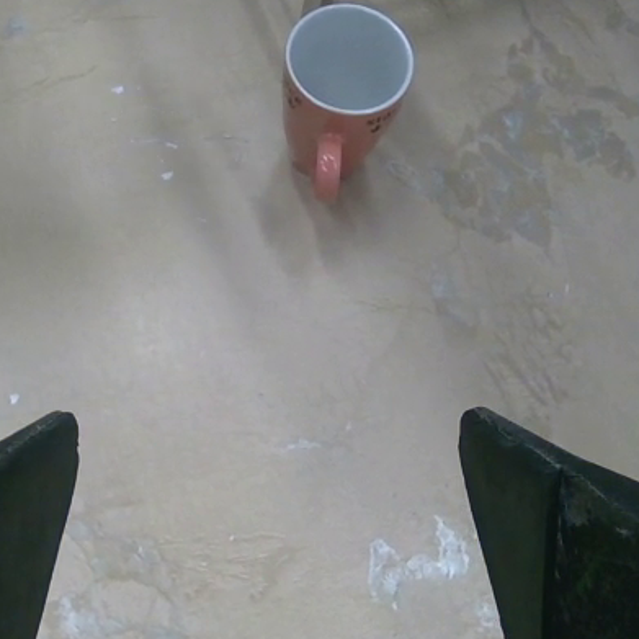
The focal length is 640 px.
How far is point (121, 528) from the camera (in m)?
0.346
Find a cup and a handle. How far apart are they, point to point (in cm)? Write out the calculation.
Cup: at (350, 58), depth ≈ 36.0 cm
Handle: at (329, 147), depth ≈ 33.7 cm
Difference in the image plane ≈ 6.0 cm
Depth difference = 36.0 - 33.7 = 2.3 cm
Straight-line distance = sqrt(difference in the image plane^2 + depth difference^2) = sqrt(6.0^2 + 2.3^2) = 6.4 cm
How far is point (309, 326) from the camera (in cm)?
38.5
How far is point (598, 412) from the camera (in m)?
0.384
